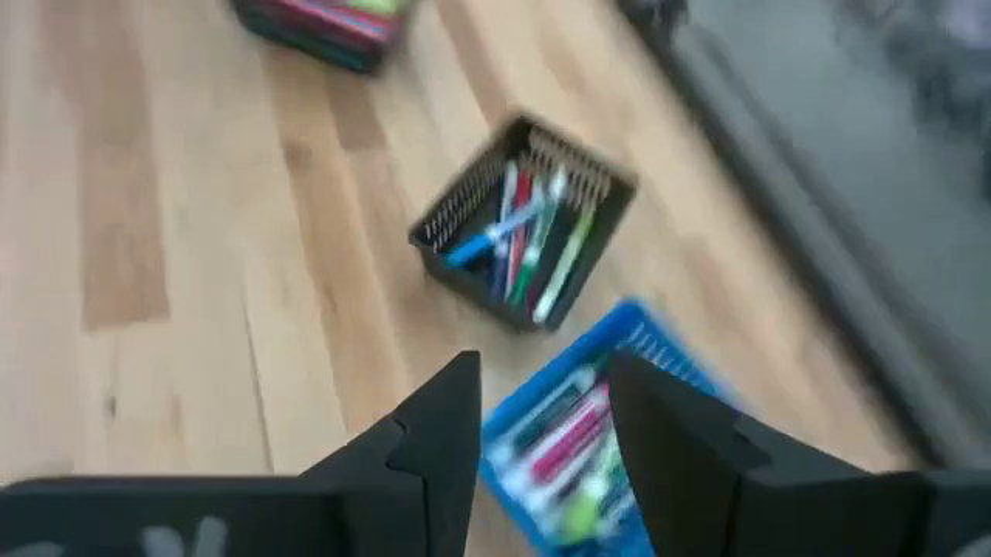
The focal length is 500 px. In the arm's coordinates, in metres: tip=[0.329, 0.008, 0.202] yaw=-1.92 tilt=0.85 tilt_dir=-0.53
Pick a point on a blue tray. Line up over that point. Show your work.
Blue tray: at (627, 330)
Where the gripper would land: (442, 476)
Error right in the image ≈ 0.117 m
Error up in the image ≈ 0.091 m
Image right, in the arm's axes = (cos(yaw), sin(yaw)) = (cos(-1.92), sin(-1.92)) = (-0.342, -0.940)
Image up, in the arm's axes = (-sin(yaw), cos(yaw)) = (0.940, -0.342)
Move = error right × image right + error up × image up = 0.117 × (-0.342, -0.940) + 0.091 × (0.940, -0.342) = (0.046, -0.141) m
New position = tip + move = (0.329, 0.008) + (0.046, -0.141) = (0.375, -0.133) m
Distance to move = √(0.046² + (-0.141)²) = 0.148 m
Already lined up (within 0.02 m)? 0.148 ≥ 0.02, so no
